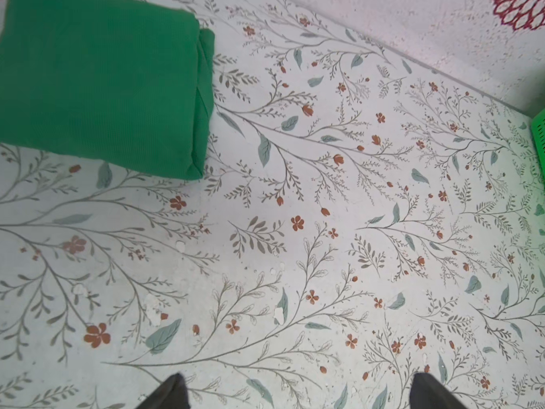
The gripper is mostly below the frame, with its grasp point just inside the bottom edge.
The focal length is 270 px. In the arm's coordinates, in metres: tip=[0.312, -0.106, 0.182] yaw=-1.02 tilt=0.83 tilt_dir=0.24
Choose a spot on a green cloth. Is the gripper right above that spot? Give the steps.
Green cloth: pixel (96, 85)
Spot straight below the gripper: (240, 351)
Offset right in the image ≈ -0.141 m
Offset up in the image ≈ 0.208 m
Image right, in the arm's axes = (cos(yaw), sin(yaw)) = (cos(-1.02), sin(-1.02)) = (0.523, -0.852)
Image up, in the arm's axes = (-sin(yaw), cos(yaw)) = (0.852, 0.523)
Move = offset right * image right + offset up * image up = -0.141 * (0.523, -0.852) + 0.208 * (0.852, 0.523) = (0.103, 0.229) m
Target = tip + move = (0.312, -0.106) + (0.103, 0.229) = (0.415, 0.123) m
Length of the move = sqrt(0.103^2 + 0.229^2) = 0.251 m
Lined up (within 0.02 m)? 0.251 >= 0.02, so no
